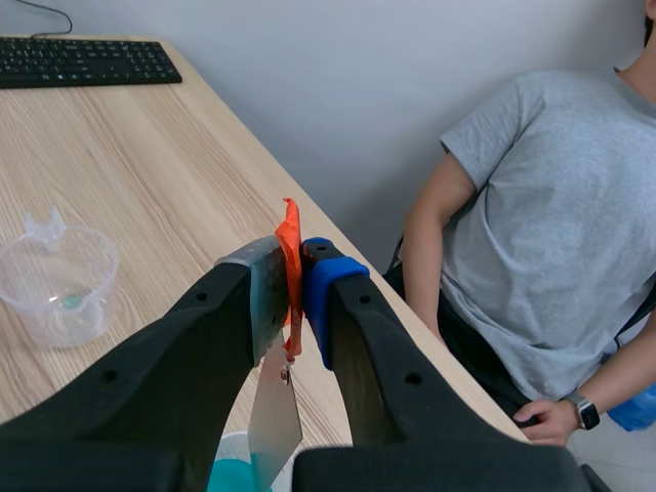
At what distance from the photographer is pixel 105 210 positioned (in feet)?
1.618

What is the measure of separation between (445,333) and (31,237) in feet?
2.209

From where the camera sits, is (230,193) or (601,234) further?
(601,234)

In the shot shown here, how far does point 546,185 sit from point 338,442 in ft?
1.799

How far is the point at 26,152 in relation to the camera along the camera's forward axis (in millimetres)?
508

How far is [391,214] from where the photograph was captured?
1.112 meters

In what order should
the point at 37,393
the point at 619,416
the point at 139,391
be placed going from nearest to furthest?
the point at 139,391
the point at 37,393
the point at 619,416

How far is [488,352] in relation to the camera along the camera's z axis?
73.1 centimetres

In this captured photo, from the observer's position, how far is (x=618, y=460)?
58.06 inches

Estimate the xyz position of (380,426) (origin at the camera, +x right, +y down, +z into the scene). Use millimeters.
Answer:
(8, 30, 66)

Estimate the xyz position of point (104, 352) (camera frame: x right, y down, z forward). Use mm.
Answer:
(-224, 106, 387)

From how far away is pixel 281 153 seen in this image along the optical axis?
979 millimetres

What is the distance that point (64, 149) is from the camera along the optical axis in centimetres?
53.3

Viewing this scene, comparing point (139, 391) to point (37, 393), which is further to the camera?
point (37, 393)

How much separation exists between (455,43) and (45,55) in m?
0.716

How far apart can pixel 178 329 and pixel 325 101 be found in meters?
0.870

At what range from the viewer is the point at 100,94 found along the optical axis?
2.057 feet

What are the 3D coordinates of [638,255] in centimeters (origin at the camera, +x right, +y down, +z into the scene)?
(51.2, 2.0, 66.8)

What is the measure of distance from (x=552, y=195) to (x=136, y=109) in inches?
27.75

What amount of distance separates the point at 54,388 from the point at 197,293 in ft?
1.200

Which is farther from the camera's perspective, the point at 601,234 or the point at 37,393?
the point at 601,234

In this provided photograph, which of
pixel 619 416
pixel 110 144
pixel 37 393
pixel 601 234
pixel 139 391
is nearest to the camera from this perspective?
pixel 139 391

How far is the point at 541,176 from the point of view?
69.0 centimetres
